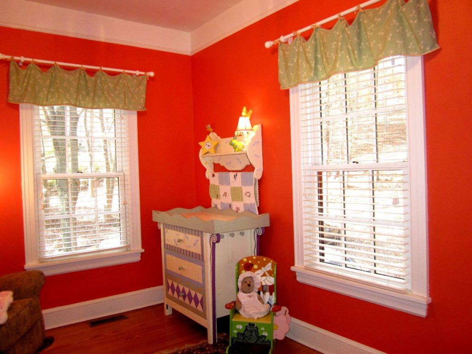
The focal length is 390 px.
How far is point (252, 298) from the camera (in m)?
2.678
